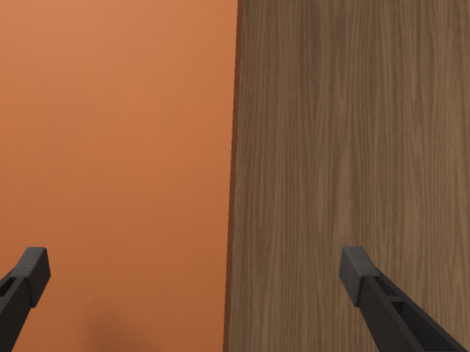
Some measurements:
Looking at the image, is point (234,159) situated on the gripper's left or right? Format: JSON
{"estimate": "right"}
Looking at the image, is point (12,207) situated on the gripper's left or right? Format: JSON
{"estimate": "left"}
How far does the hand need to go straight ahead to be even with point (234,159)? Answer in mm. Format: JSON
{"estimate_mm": 35}
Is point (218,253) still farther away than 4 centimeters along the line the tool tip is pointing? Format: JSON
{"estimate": false}
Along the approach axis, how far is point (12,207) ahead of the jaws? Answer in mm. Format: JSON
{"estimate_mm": 34}
